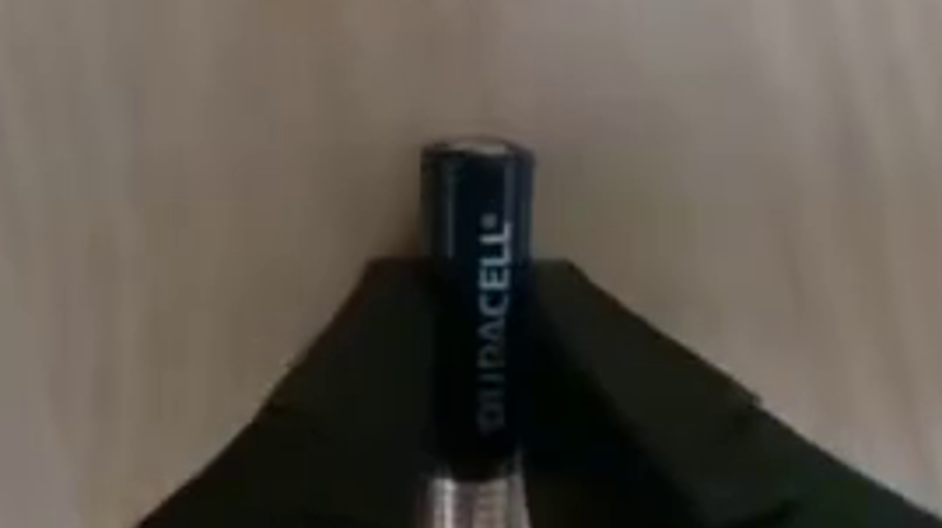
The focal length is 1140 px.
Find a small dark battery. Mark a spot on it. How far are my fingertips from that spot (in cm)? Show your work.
Where the fingertips would meet: pixel (477, 304), depth ≈ 10.9 cm
Small dark battery: pixel (478, 173), depth ≈ 8.8 cm
Ahead = object depth − fingertip depth = 8.8 − 10.9 = -2.1 cm
Right of the fingertips ≈ -0.2 cm
Down from the fingertips ≈ -1.4 cm
Total distance = √(ahead² + right² + down²) = √((-2.1)² + (-0.2)² + (-1.4)²) = 2.5 cm
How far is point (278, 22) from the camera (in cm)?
8.7
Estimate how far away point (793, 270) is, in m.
0.091
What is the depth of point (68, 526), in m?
0.097
